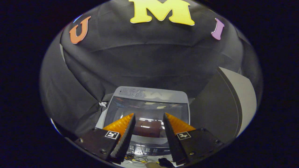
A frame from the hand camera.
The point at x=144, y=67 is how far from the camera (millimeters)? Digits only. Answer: 571
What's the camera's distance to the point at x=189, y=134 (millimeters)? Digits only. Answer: 61
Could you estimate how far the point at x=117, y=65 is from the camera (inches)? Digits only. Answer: 21.3
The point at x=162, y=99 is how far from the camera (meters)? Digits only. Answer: 0.288
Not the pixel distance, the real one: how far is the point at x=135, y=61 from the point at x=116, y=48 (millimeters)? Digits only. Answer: 180
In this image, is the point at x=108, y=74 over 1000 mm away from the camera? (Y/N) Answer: N.
